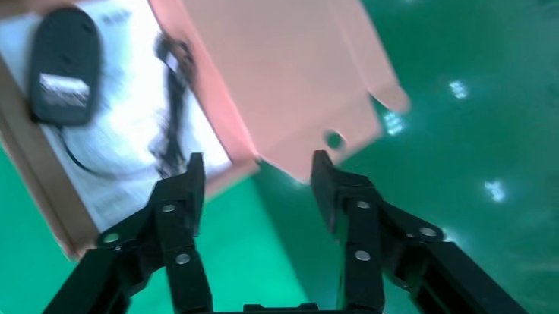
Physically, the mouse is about 118 mm in length.
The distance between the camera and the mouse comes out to 303 mm.
